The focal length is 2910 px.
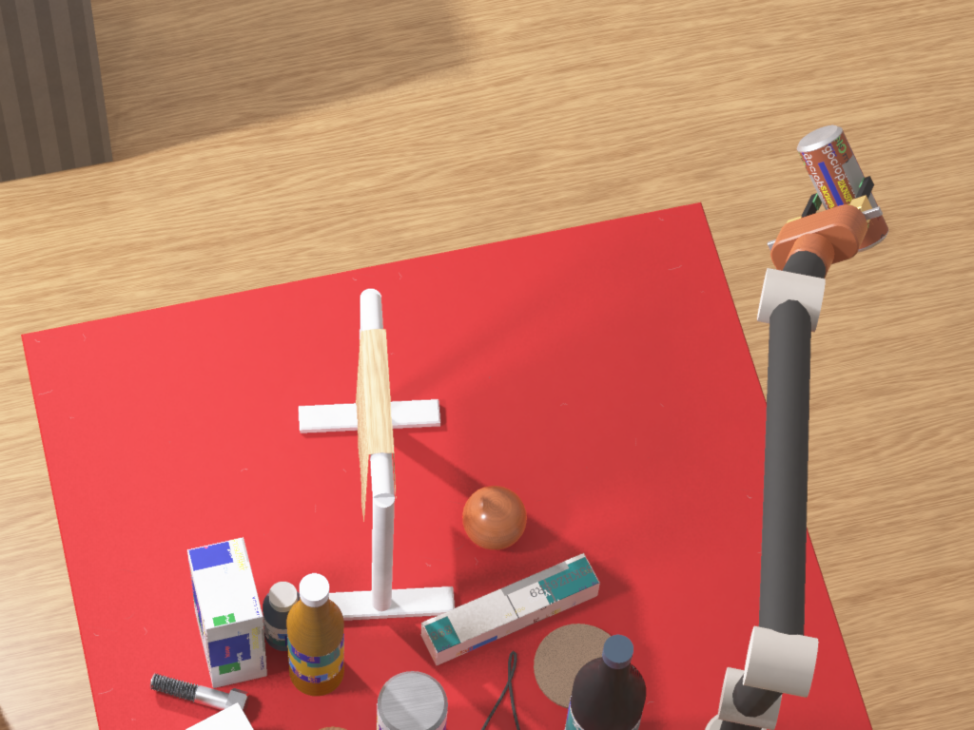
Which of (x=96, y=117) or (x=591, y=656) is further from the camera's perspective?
(x=96, y=117)

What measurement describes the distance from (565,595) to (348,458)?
0.997ft

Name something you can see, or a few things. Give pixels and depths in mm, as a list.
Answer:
- bottle [608,690]: 2938 mm
- box [510,608]: 3185 mm

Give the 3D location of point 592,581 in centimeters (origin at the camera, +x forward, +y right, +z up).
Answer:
(320.4, 11.6, -23.8)

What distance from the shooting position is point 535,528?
10.738ft

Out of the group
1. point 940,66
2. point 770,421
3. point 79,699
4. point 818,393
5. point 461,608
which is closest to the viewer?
point 770,421

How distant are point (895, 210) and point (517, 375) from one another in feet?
4.310

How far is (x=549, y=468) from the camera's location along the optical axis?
3.308m

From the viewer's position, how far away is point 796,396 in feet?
9.283

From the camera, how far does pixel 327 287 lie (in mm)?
3405

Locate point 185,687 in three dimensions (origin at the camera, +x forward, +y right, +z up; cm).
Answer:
(314.3, -32.6, -34.8)

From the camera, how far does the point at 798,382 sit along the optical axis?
284.2 cm

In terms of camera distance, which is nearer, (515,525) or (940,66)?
(515,525)

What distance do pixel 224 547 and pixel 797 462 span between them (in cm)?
64.5

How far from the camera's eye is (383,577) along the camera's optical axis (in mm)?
3123

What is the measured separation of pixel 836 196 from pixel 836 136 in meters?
0.065

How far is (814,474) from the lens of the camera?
428.8 cm

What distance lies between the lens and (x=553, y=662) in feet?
10.481
